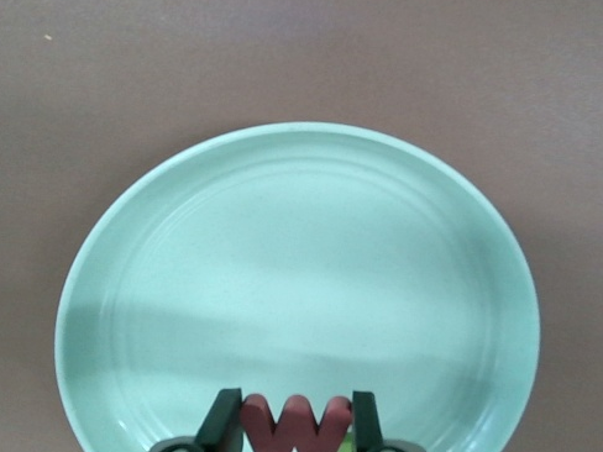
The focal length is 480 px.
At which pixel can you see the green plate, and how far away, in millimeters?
(303, 255), 207 millimeters

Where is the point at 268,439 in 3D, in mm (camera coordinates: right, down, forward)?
(-10, 67, 149)

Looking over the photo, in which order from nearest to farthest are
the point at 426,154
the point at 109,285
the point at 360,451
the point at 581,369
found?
1. the point at 360,451
2. the point at 426,154
3. the point at 109,285
4. the point at 581,369

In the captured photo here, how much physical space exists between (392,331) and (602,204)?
0.112 metres

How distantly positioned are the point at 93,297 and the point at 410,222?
0.436ft

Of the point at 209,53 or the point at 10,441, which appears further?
the point at 10,441

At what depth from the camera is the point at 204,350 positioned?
8.47 inches

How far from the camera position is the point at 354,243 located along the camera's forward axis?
8.13 inches

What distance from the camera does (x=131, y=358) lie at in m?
0.211

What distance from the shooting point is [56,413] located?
0.227m

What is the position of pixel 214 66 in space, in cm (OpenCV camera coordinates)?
(-3.4, -6.3, 19.4)

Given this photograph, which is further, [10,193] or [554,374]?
[554,374]

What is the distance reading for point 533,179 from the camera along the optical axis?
0.206 m

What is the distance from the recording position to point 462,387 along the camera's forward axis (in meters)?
0.219

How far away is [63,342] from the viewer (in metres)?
0.189

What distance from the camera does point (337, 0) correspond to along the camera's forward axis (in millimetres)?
189

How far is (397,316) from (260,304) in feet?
0.204

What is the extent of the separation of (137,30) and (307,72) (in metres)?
0.067
